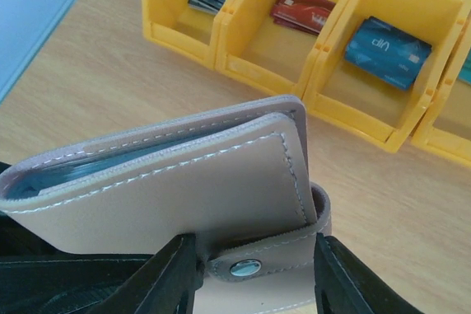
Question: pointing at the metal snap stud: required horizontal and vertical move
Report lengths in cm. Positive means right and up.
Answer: (-0.3, -0.6)

